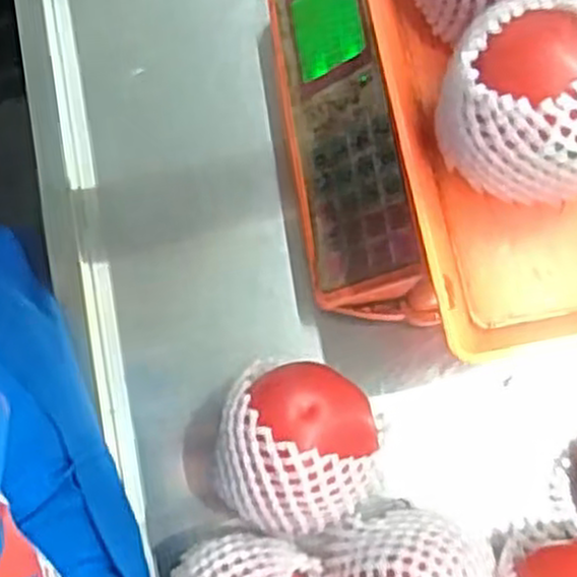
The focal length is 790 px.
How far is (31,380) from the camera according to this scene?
1.251 ft

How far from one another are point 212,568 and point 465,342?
0.560 ft

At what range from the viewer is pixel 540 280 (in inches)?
14.05

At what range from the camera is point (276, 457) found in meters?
0.392

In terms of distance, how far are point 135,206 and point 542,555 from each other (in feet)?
1.738

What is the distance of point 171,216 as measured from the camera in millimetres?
807

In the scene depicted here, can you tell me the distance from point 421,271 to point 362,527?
0.134 metres

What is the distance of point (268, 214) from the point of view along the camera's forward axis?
79.1 centimetres

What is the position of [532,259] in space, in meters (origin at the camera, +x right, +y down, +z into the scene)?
(0.113, -0.014, 0.360)

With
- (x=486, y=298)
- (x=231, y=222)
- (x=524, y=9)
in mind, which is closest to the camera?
(x=524, y=9)

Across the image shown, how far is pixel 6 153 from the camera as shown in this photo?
1.496m

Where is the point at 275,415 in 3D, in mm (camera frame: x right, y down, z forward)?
(-6, 62, 398)

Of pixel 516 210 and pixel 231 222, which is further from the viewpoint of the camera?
pixel 231 222

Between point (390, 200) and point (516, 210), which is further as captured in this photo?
point (390, 200)

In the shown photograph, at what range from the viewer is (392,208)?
412mm

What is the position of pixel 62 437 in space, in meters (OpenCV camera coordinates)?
(-0.102, 0.067, 0.377)

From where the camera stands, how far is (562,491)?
0.488 metres

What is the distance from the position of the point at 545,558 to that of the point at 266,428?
158mm

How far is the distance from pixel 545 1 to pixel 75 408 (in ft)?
0.921

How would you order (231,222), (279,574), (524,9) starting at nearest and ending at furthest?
(524,9) < (279,574) < (231,222)

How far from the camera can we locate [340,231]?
0.437 meters

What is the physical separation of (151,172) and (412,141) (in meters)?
0.452
